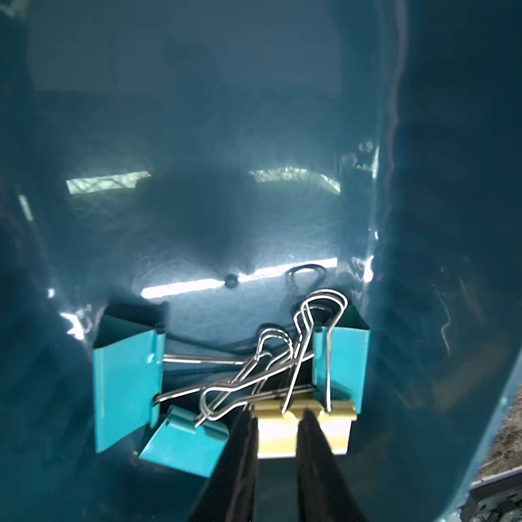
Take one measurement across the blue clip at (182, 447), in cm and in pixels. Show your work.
True size ≈ 2.7 cm
Endpoints: (175, 468), (195, 416)
Size in the image = sqrt((195 - 175)^2 + (468 - 416)^2) = 56 px
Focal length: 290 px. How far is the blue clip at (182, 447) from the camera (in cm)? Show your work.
Depth = focal length * true size / size in the image = 290 * 2.7 / 56 = 14.0 cm
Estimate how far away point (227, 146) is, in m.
0.102
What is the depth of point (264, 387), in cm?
14.4
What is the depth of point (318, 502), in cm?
6.4
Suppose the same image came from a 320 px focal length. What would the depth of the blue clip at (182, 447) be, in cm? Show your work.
Depth = focal length * true size / size in the image = 320 * 2.7 / 56 = 15.4 cm
